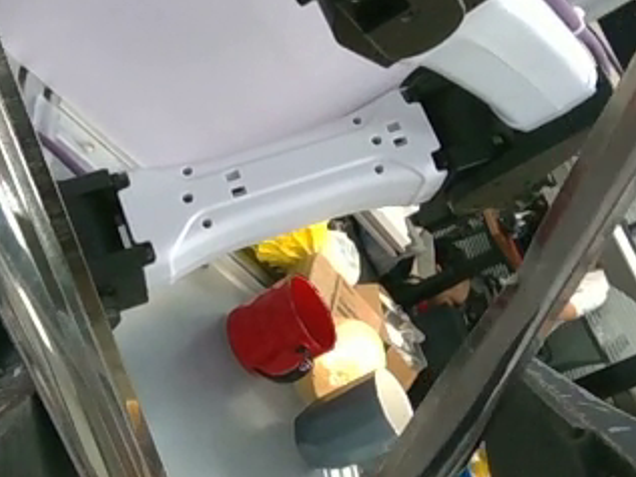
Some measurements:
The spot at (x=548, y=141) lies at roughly 46.2cm from the camera.
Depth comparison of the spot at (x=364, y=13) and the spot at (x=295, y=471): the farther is the spot at (x=295, y=471).
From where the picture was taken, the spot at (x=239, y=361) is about 79.8cm away.
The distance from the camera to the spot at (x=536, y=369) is 12.8cm.
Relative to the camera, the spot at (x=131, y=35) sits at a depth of 71.2cm.
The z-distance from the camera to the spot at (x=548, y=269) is 10.0cm.
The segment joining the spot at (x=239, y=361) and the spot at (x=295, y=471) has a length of 12.6cm.
